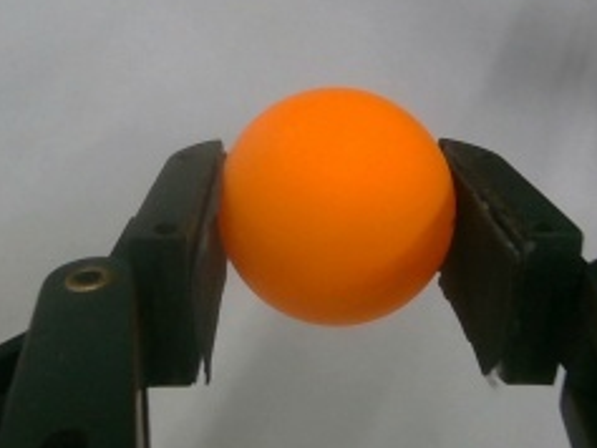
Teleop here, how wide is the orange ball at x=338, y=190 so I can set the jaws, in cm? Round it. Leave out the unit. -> 3
